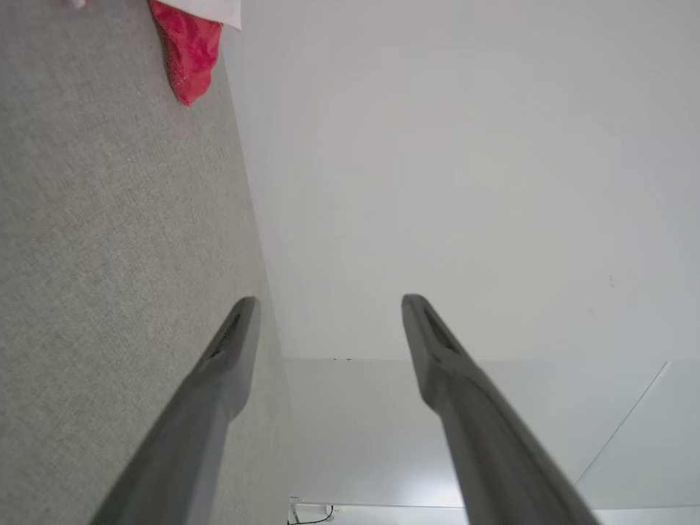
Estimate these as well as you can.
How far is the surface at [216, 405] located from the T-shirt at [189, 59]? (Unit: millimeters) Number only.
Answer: 230
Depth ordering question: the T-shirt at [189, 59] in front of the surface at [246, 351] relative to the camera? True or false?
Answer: false
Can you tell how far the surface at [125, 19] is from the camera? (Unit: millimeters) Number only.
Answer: 181
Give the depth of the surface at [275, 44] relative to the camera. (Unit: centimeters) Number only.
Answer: 48.9
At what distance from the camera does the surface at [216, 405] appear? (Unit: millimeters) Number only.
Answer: 70
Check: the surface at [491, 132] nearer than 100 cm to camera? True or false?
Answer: true
